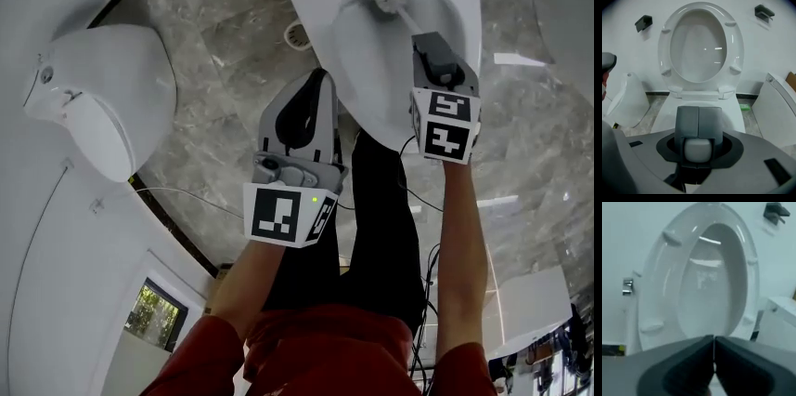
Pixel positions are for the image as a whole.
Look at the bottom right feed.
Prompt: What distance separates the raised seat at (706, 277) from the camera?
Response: 370 mm

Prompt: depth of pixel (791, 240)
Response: 886 mm

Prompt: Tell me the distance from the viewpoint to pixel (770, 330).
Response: 815 mm

